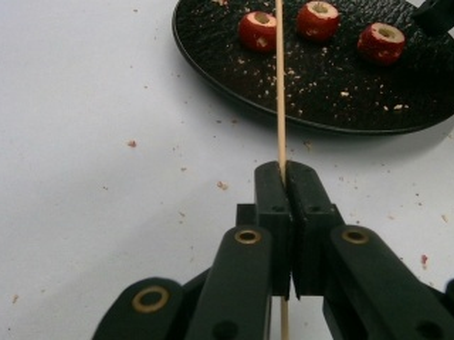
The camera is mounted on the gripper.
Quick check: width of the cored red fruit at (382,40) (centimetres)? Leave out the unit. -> 3.0
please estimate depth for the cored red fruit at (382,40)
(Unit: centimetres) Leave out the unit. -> 20.7
